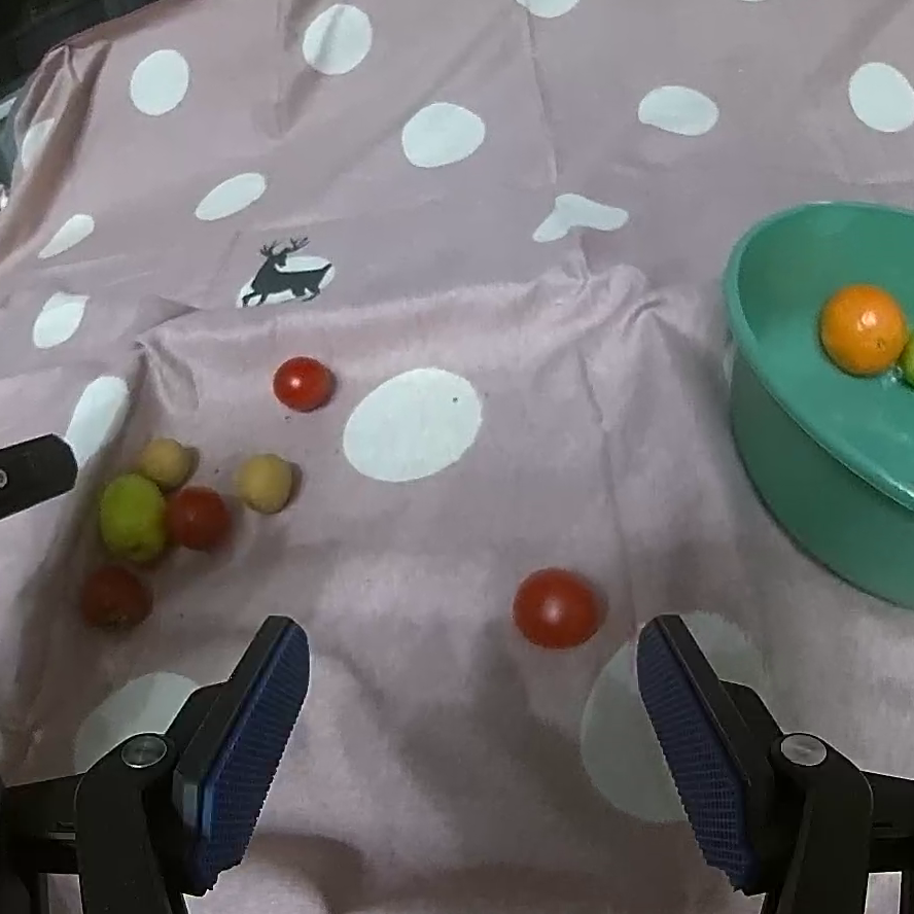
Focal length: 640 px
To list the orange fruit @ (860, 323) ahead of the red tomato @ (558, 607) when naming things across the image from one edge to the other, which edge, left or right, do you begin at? right
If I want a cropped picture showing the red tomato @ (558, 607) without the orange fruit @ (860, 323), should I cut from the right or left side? right
